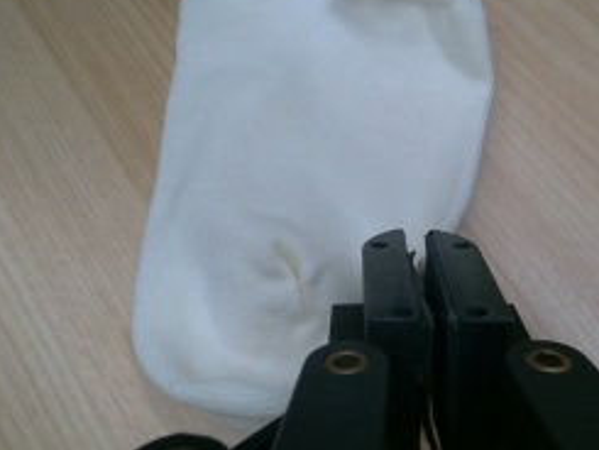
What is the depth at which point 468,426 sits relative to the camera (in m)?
0.073

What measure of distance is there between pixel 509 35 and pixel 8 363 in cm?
14.9

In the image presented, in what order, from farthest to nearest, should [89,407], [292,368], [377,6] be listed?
[377,6] > [89,407] > [292,368]

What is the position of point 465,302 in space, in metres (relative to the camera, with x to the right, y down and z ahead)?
(0.025, 0.011, 0.076)

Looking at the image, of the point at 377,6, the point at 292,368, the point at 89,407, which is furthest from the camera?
the point at 377,6

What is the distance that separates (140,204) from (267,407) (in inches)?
2.53

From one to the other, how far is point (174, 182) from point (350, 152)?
0.038 meters

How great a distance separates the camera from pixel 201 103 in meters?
0.127

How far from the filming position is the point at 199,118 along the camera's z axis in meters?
0.124

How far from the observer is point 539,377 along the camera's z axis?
6.3cm

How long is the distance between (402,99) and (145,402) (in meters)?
0.085

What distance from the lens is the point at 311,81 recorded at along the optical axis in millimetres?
124

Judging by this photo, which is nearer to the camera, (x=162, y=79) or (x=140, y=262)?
(x=140, y=262)

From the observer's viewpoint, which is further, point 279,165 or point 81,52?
point 81,52

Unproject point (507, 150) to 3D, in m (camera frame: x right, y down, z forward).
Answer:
(0.053, -0.019, 0.129)

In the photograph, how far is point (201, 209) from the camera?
10.8 centimetres

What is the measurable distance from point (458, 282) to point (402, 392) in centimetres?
1.9

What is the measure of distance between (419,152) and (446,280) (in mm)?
39

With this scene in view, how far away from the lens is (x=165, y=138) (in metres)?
0.132

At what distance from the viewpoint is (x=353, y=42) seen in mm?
130

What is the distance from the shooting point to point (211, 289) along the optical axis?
0.101 metres

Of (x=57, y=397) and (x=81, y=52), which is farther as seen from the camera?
(x=81, y=52)

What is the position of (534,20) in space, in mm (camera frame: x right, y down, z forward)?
(68, -59, 146)
